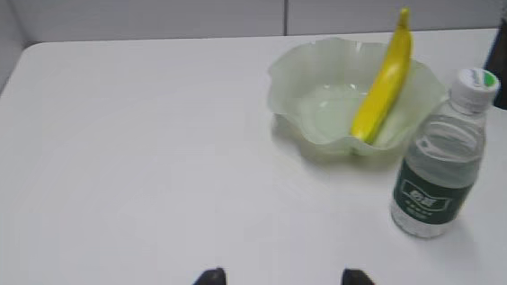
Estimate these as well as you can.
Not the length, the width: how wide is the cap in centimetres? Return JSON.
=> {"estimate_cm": 3.1}
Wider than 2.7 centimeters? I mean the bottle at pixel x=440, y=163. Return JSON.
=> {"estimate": true}
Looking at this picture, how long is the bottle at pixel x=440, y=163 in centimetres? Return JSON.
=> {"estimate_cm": 16.7}
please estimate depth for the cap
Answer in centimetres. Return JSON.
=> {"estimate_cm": 32.8}
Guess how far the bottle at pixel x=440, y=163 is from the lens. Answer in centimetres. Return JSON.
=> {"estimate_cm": 37.1}
